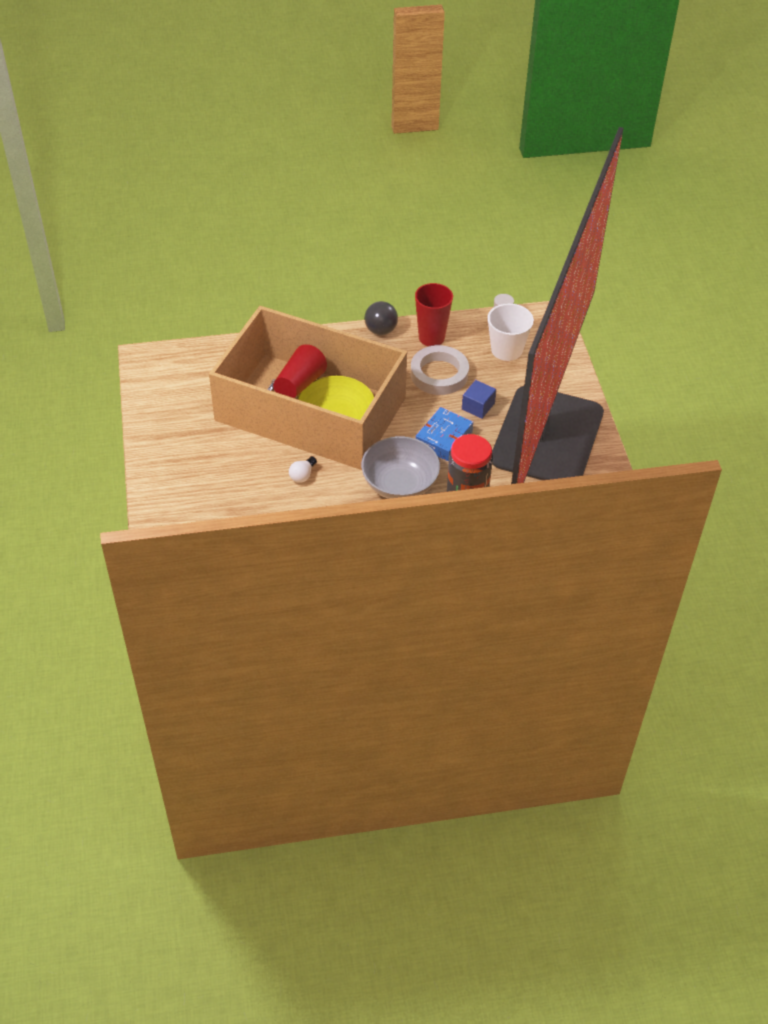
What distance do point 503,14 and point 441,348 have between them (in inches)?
105.16

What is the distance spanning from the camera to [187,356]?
256.5 cm

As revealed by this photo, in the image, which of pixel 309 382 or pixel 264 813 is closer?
pixel 309 382

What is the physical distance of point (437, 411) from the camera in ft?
8.004

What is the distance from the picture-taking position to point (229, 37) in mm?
4638

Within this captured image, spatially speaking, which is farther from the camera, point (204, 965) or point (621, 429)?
point (621, 429)

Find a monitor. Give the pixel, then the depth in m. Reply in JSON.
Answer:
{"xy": [552, 358], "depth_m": 2.140}

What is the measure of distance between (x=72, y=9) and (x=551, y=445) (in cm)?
320.1

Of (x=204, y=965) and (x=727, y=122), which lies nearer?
(x=204, y=965)

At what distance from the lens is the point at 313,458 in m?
2.365

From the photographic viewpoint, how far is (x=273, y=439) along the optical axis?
2.424 meters

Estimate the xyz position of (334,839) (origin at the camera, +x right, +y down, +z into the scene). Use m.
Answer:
(-0.101, 0.669, 2.707)

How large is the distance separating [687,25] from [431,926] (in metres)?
3.468

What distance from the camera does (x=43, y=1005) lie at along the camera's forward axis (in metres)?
2.485

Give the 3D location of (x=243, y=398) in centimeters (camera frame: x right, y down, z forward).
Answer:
(-25.2, -20.3, 237.4)

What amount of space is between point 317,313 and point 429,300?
3.927 ft

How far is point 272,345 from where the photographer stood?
99.90 inches

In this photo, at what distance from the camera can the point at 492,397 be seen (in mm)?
2464
